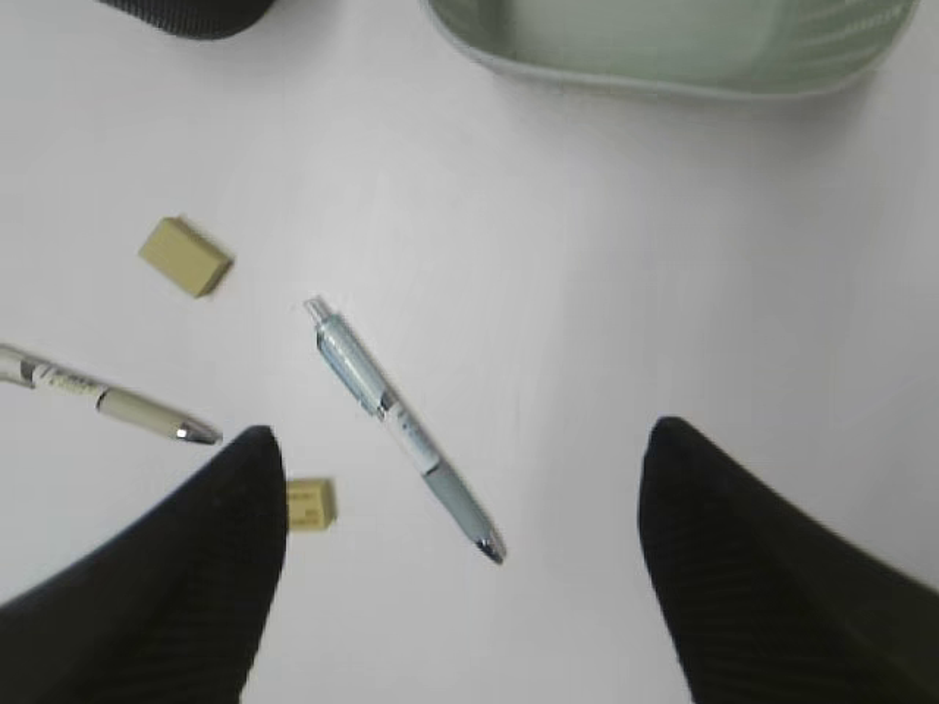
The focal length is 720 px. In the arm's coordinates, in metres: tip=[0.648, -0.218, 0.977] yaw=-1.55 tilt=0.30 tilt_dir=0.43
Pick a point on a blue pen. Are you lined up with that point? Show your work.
Blue pen: at (404, 426)
Where the gripper would land: (511, 315)
Error right in the image: about -0.047 m
Error up in the image: about -0.051 m
Image right, in the arm's axes = (cos(yaw), sin(yaw)) = (cos(-1.55), sin(-1.55)) = (0.021, -1.000)
Image up, in the arm's axes = (-sin(yaw), cos(yaw)) = (1.000, 0.021)
Move = error right * image right + error up * image up = -0.047 * (0.021, -1.000) + (-0.051) * (1.000, 0.021) = (-0.052, 0.046) m
Target = tip + move = (0.648, -0.218) + (-0.052, 0.046) = (0.596, -0.172) m
Distance to move = sqrt((-0.052)^2 + 0.046^2) = 0.069 m
Lined up (within 0.02 m)? 0.069 >= 0.02, so no
